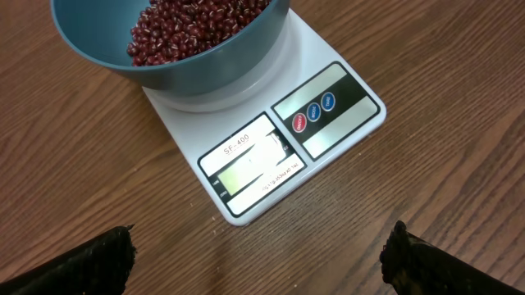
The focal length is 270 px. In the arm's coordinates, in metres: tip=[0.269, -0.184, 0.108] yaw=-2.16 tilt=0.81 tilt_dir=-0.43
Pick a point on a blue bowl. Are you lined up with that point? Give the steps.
Blue bowl: pixel (95, 23)
Going straight down, the gripper lands at: (285, 243)
Offset right in the picture ≈ -0.135 m
Offset up in the picture ≈ 0.155 m
Picture right, in the arm's axes = (cos(yaw), sin(yaw)) = (cos(-2.16), sin(-2.16)) = (-0.556, -0.831)
Picture up, in the arm's axes = (-sin(yaw), cos(yaw)) = (0.831, -0.556)
Move = offset right × picture right + offset up × picture up = -0.135 × (-0.556, -0.831) + 0.155 × (0.831, -0.556) = (0.204, 0.026) m
New position = tip + move = (0.269, -0.184) + (0.204, 0.026) = (0.473, -0.158) m
Length of the move = √(0.204² + 0.026²) = 0.206 m
Lined up (within 0.02 m)? 0.206 ≥ 0.02, so no
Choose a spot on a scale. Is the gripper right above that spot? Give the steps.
Scale: pixel (261, 131)
Going straight down, the gripper lands at: (285, 243)
Offset right in the picture ≈ -0.016 m
Offset up in the picture ≈ 0.083 m
Picture right, in the arm's axes = (cos(yaw), sin(yaw)) = (cos(-2.16), sin(-2.16)) = (-0.556, -0.831)
Picture up, in the arm's axes = (-sin(yaw), cos(yaw)) = (0.831, -0.556)
Move = offset right × picture right + offset up × picture up = -0.016 × (-0.556, -0.831) + 0.083 × (0.831, -0.556) = (0.078, -0.033) m
New position = tip + move = (0.269, -0.184) + (0.078, -0.033) = (0.347, -0.217) m
Length of the move = √(0.078² + (-0.033)²) = 0.085 m
Lined up (within 0.02 m)? 0.085 ≥ 0.02, so no
